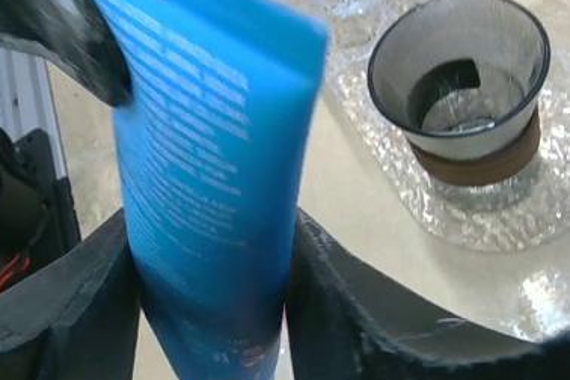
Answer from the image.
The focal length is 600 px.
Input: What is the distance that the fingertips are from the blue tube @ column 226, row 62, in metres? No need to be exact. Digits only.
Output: 0.09
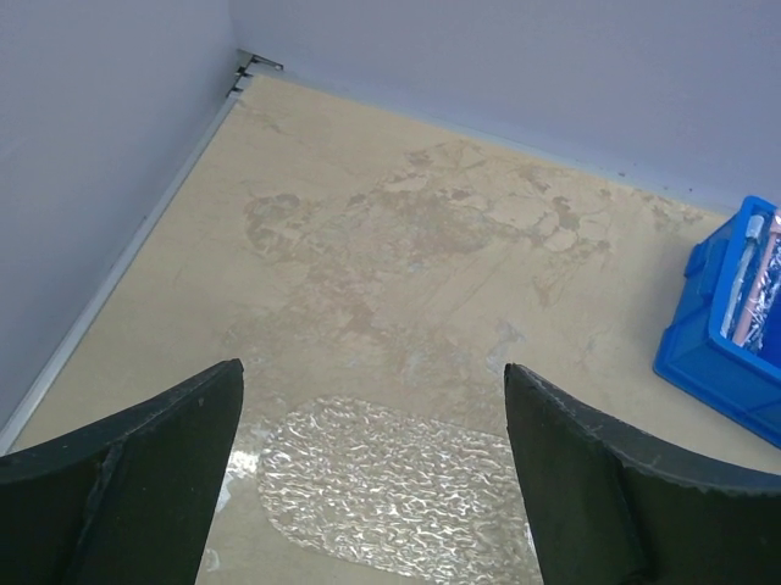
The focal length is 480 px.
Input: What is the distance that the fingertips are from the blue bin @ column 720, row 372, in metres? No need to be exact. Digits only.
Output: 0.39
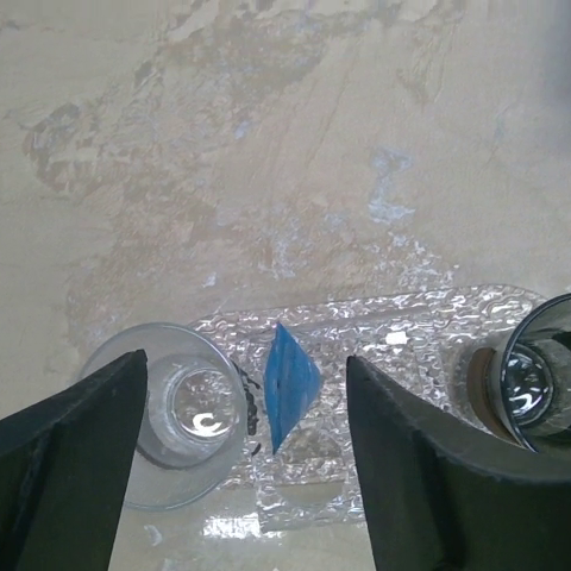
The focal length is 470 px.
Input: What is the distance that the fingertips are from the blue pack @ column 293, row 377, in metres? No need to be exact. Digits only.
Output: 0.05
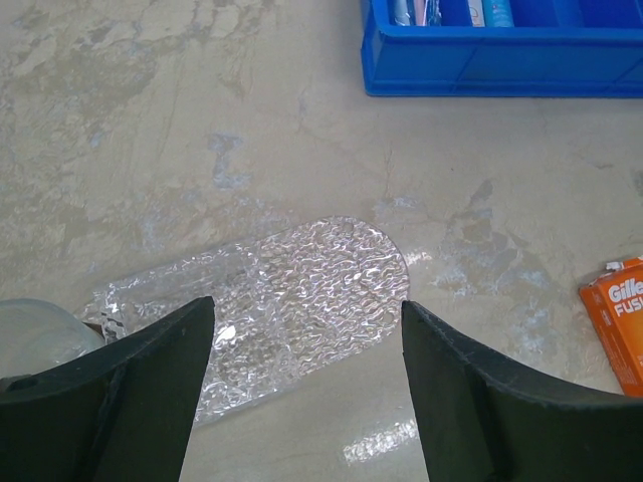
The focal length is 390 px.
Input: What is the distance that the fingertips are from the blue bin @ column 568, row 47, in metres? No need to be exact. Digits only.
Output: 0.34
